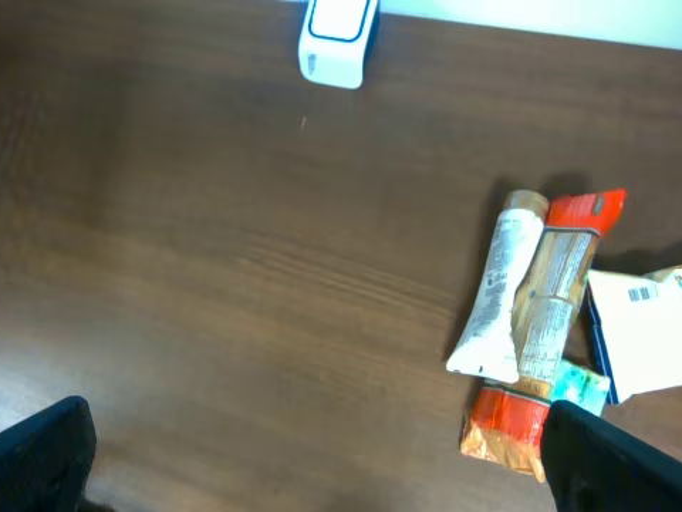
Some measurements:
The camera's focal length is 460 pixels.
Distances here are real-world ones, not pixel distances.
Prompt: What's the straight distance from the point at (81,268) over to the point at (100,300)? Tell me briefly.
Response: My estimate is 2.3 in.

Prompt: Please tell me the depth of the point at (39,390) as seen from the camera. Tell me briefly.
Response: About 21.7 in.

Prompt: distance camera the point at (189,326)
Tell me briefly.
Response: That's 22.1 in.

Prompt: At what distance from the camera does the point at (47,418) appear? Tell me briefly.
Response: Approximately 3.1 in.

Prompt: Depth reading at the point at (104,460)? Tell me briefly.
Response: Approximately 20.4 in.

